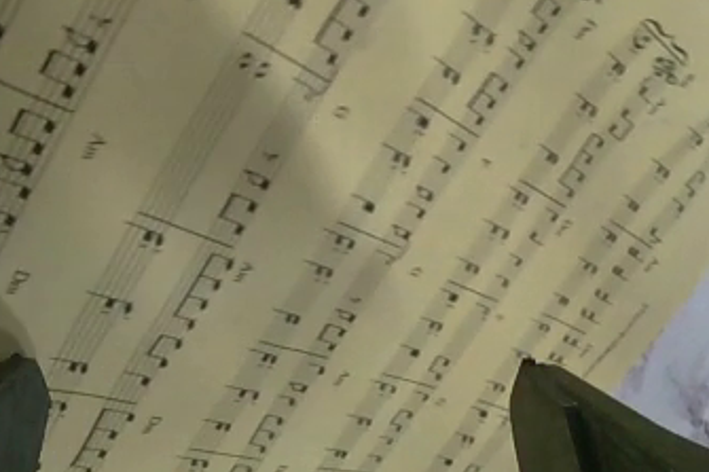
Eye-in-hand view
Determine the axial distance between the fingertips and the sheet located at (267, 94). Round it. Approximately 4 cm.
